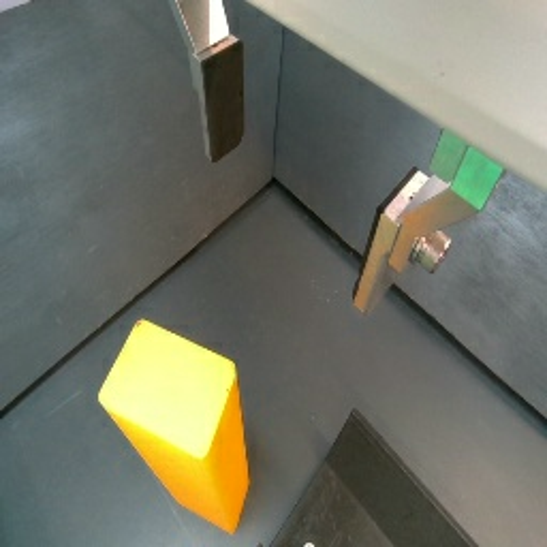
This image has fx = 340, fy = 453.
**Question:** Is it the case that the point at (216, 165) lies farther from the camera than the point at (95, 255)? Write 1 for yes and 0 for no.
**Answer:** 1

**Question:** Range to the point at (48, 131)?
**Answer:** The point at (48, 131) sits about 28.2 centimetres away.

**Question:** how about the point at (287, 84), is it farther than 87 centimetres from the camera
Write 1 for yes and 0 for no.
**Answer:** 0

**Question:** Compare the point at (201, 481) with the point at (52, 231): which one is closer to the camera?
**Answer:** The point at (201, 481), it seems.

